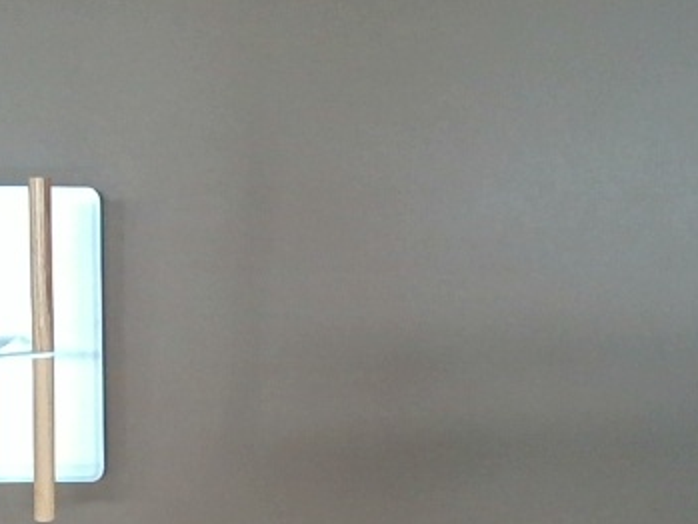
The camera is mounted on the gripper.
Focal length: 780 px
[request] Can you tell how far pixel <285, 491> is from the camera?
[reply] 0.649 metres.
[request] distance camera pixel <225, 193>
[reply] 0.641 metres.
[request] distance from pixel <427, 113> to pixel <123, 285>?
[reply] 0.290 metres.
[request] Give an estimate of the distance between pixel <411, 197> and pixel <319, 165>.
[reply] 0.082 metres.
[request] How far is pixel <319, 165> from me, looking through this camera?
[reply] 0.658 metres.
